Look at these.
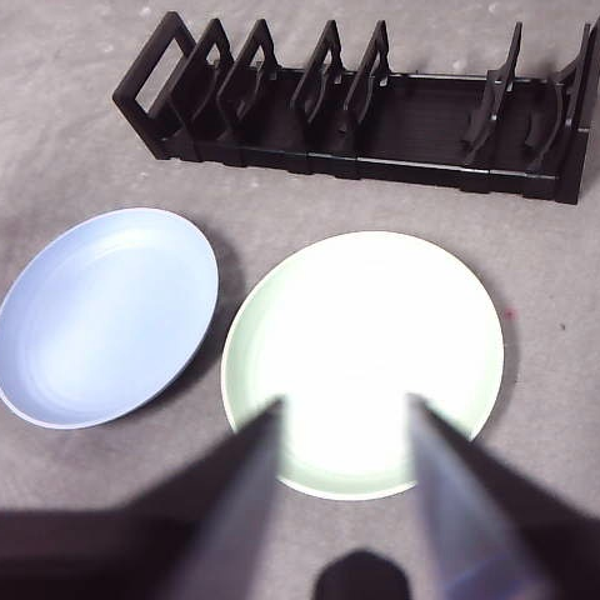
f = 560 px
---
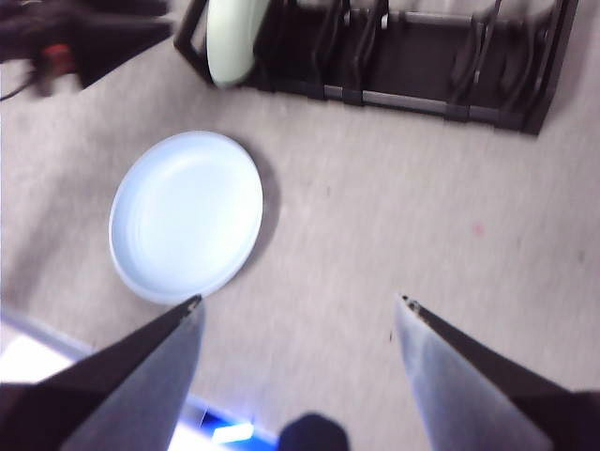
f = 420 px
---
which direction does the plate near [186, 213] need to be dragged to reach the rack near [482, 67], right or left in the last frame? right
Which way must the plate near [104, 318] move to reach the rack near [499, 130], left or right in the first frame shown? right
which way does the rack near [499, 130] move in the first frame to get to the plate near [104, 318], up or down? down
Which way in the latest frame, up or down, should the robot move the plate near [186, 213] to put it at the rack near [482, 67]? up
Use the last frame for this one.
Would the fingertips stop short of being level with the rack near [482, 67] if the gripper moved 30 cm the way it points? yes
